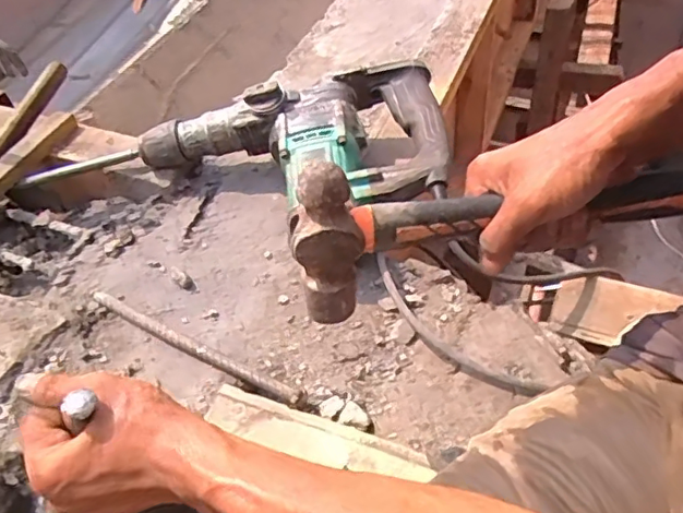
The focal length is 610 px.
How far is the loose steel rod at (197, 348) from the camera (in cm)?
61.0
